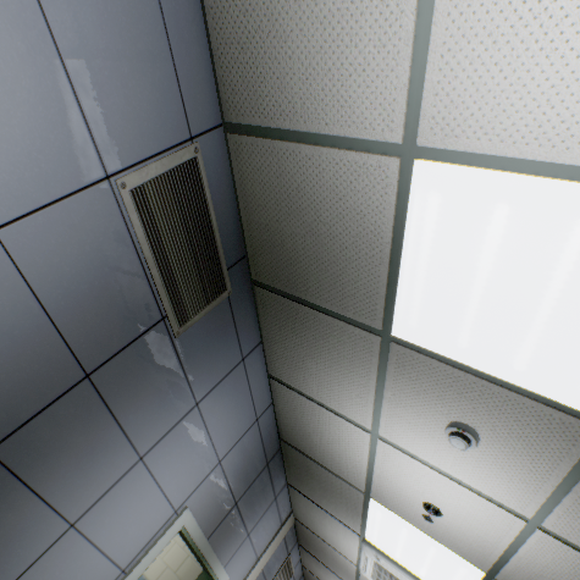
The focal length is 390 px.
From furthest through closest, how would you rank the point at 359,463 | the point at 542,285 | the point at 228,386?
the point at 359,463
the point at 228,386
the point at 542,285

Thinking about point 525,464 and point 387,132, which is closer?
point 387,132

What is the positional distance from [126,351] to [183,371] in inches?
20.0

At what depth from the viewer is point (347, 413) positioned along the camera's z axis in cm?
286

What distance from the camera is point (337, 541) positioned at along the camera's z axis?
15.1ft

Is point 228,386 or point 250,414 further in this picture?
point 250,414

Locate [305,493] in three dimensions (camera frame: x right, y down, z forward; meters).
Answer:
(0.17, 2.32, 4.35)

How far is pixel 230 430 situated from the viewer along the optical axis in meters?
3.12

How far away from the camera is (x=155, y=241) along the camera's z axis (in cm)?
192

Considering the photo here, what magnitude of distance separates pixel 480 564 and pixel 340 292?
2.43m

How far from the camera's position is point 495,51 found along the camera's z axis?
124cm

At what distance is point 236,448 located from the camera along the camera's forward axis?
130 inches

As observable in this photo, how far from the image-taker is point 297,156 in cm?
187

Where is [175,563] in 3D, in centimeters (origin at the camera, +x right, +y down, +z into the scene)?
(-143, 339, 459)

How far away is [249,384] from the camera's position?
3131 millimetres

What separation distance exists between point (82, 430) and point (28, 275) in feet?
2.94

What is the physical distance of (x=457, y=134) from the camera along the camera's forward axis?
1422 mm

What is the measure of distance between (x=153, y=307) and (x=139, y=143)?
81cm

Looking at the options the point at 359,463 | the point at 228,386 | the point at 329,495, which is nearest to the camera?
the point at 228,386

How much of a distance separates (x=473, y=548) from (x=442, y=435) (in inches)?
47.5

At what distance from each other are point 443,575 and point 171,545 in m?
3.27

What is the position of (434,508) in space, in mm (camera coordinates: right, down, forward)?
(1045, 1605, 2859)
